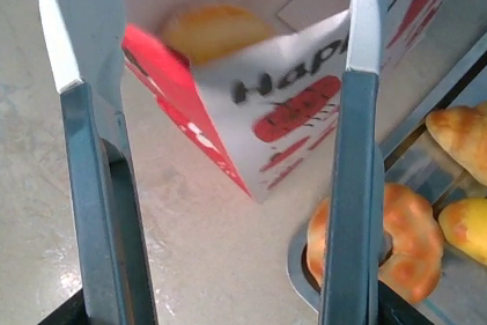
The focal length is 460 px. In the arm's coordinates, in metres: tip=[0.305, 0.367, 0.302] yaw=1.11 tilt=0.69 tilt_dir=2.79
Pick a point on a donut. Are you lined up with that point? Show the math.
Donut: at (415, 235)
Spot straight below the gripper: (268, 257)
Offset right in the image ≈ 0.112 m
Offset up in the image ≈ 0.017 m
Image right, in the arm's axes = (cos(yaw), sin(yaw)) = (cos(1.11), sin(1.11)) = (0.445, 0.896)
Image up, in the arm's axes = (-sin(yaw), cos(yaw)) = (-0.896, 0.445)
Move = offset right × image right + offset up × image up = 0.112 × (0.445, 0.896) + 0.017 × (-0.896, 0.445) = (0.035, 0.108) m
Target = tip + move = (0.305, 0.367) + (0.035, 0.108) = (0.340, 0.475) m
Length of the move = √(0.035² + 0.108²) = 0.114 m
Lined up (within 0.02 m)? 0.114 ≥ 0.02, so no
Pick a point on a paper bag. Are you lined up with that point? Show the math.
Paper bag: at (285, 95)
Spot straight below the gripper: (268, 257)
Offset right in the image ≈ 0.013 m
Offset up in the image ≈ 0.067 m
Image right, in the arm's axes = (cos(yaw), sin(yaw)) = (cos(1.11), sin(1.11)) = (0.445, 0.896)
Image up, in the arm's axes = (-sin(yaw), cos(yaw)) = (-0.896, 0.445)
Move = offset right × image right + offset up × image up = 0.013 × (0.445, 0.896) + 0.067 × (-0.896, 0.445) = (-0.054, 0.041) m
Target = tip + move = (0.305, 0.367) + (-0.054, 0.041) = (0.251, 0.408) m
Length of the move = √((-0.054)² + 0.041²) = 0.068 m
Lined up (within 0.02 m)? 0.068 ≥ 0.02, so no
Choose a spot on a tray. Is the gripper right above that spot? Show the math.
Tray: at (464, 74)
Spot straight below the gripper: (268, 257)
Offset right in the image ≈ 0.172 m
Offset up in the image ≈ 0.151 m
Image right, in the arm's axes = (cos(yaw), sin(yaw)) = (cos(1.11), sin(1.11)) = (0.445, 0.896)
Image up, in the arm's axes = (-sin(yaw), cos(yaw)) = (-0.896, 0.445)
Move = offset right × image right + offset up × image up = 0.172 × (0.445, 0.896) + 0.151 × (-0.896, 0.445) = (-0.059, 0.221) m
Target = tip + move = (0.305, 0.367) + (-0.059, 0.221) = (0.246, 0.588) m
Length of the move = √((-0.059)² + 0.221²) = 0.229 m
Lined up (within 0.02 m)? 0.229 ≥ 0.02, so no
